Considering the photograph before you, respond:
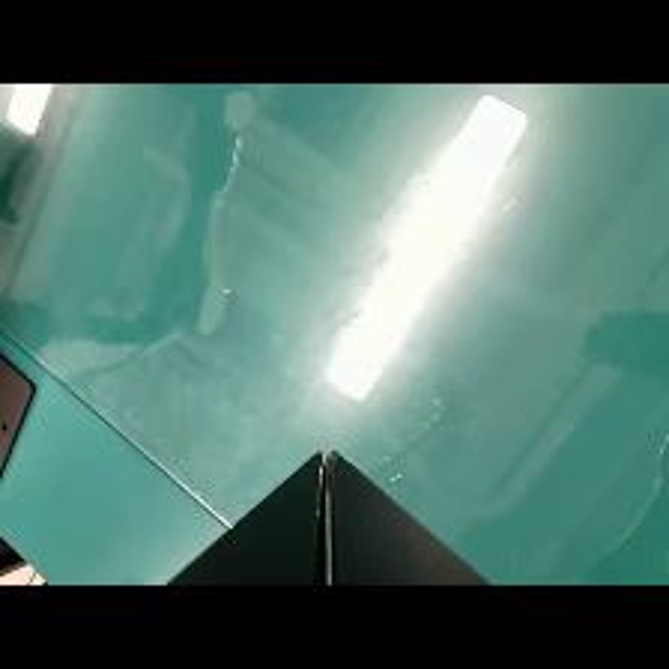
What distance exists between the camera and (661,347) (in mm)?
366

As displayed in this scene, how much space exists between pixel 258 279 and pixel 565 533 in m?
0.253

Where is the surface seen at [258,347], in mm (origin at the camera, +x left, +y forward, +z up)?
(22, 481, 17)

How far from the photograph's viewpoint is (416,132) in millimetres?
406

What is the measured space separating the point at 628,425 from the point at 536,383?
53mm

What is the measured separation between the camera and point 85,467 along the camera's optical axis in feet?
1.900

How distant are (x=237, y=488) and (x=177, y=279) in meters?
0.162

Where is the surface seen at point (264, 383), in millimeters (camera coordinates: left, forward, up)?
(18, 484, -9)

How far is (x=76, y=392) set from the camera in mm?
569

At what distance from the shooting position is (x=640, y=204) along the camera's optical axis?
0.359m

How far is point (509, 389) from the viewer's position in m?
0.407

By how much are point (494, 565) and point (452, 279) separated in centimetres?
18.1

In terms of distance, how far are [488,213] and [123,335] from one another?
0.949 ft

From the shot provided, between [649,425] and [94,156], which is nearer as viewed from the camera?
[649,425]

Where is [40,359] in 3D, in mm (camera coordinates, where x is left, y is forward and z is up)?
(212, 582, 10)

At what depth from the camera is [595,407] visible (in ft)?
1.268

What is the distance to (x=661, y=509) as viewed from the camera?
1.246ft

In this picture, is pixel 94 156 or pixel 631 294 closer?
pixel 631 294

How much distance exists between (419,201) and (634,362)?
5.97 inches

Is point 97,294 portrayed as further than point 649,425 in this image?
Yes

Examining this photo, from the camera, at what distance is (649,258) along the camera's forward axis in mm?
361
